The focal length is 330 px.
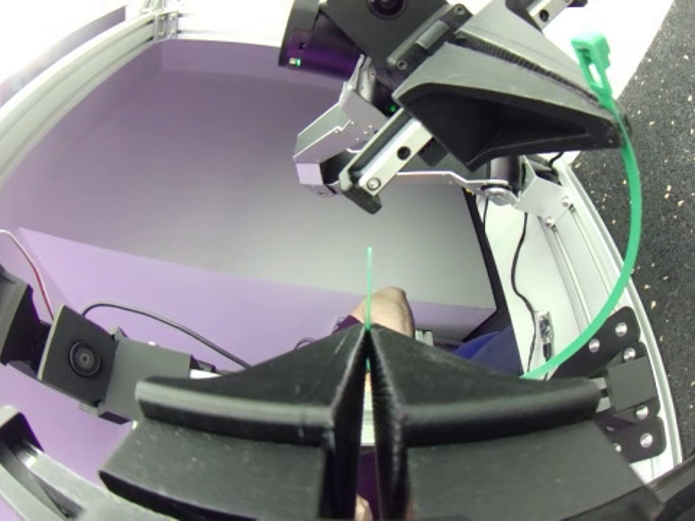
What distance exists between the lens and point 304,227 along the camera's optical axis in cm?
156.6

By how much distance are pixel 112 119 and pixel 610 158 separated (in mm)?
2579

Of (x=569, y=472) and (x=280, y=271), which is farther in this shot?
(x=280, y=271)

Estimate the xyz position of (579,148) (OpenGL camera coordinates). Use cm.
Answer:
(6.5, 3.1, -7.2)

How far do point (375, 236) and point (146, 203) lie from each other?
118.3 cm

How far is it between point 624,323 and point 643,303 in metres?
0.04

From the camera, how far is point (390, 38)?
0.418ft

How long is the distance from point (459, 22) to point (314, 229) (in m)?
1.48

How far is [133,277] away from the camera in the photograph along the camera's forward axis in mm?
1287

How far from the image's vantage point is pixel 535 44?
0.235 feet

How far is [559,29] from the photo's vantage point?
14.73 inches

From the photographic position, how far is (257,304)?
142.0 cm

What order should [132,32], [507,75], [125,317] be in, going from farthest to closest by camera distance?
[125,317] > [132,32] > [507,75]

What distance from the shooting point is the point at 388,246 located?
1625mm

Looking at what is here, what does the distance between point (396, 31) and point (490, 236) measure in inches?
20.57

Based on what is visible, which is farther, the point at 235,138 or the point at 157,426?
the point at 235,138

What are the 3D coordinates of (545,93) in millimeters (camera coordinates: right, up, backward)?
(50, 43, -65)

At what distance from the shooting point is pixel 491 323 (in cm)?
162.1

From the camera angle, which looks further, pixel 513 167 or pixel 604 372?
pixel 513 167

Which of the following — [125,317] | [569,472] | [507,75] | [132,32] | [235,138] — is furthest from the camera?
[235,138]

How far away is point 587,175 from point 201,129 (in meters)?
2.08

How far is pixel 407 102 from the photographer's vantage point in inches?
4.37

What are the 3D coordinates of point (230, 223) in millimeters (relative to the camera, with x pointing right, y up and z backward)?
(-549, 168, -1475)
